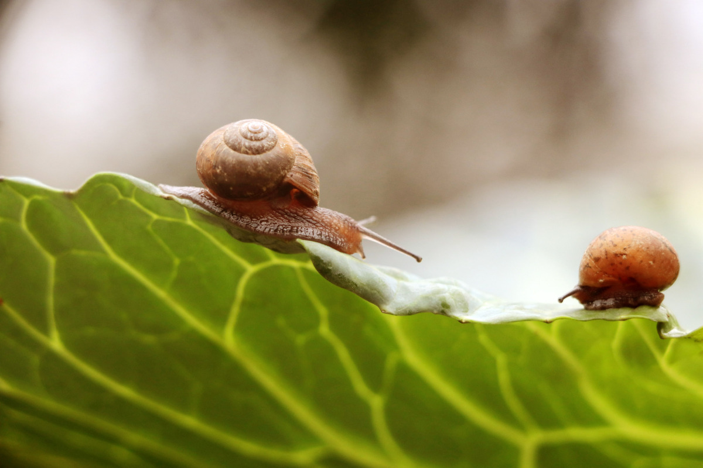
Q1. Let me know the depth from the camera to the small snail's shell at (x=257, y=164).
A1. 3.0 in

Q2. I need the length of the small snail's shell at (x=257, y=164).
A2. 0.6 in

